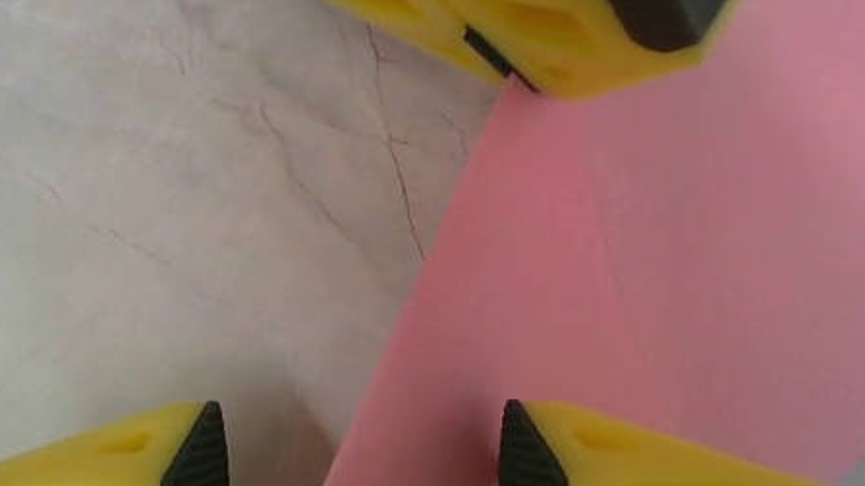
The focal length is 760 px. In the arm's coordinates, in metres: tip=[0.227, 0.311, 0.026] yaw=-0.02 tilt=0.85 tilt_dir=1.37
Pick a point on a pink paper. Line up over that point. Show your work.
Pink paper: at (719, 253)
Where the gripper would land: (342, 442)
Offset right in the picture ≈ 0.062 m
Offset up in the picture ≈ 0.029 m
Picture right, in the arm's axes = (cos(yaw), sin(yaw)) = (cos(-0.02), sin(-0.02)) = (1.000, -0.020)
Picture up, in the arm's axes = (-sin(yaw), cos(yaw)) = (0.020, 1.000)
Move = offset right × picture right + offset up × picture up = 0.062 × (1.000, -0.020) + 0.029 × (0.020, 1.000) = (0.063, 0.028) m
Target = tip + move = (0.227, 0.311) + (0.063, 0.028) = (0.290, 0.339) m
Distance to move = √(0.063² + 0.028²) = 0.069 m
Lined up before moving (within 0.02 m)? 0.069 ≥ 0.02, so no
